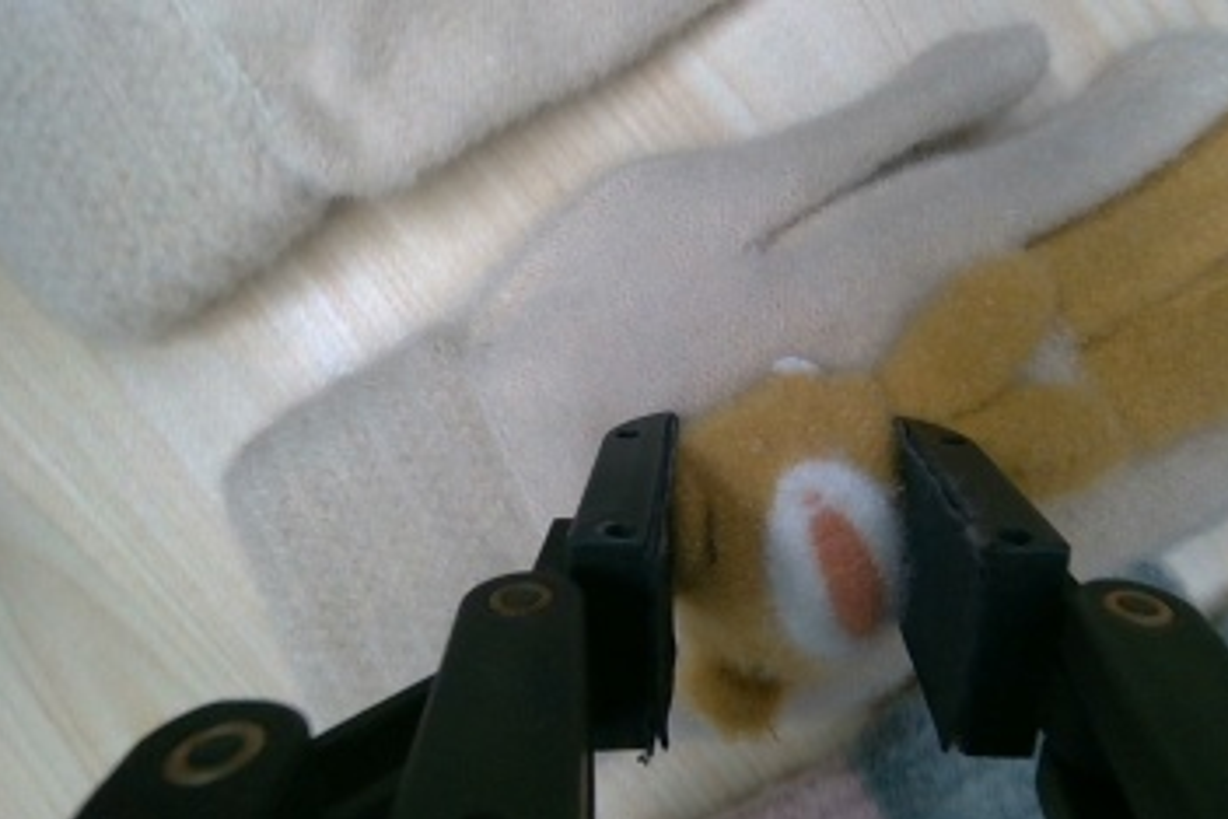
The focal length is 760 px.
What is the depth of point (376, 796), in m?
0.060
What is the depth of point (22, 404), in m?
0.142
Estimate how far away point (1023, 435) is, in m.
0.092
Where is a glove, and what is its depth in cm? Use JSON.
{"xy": [750, 253], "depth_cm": 9.8}
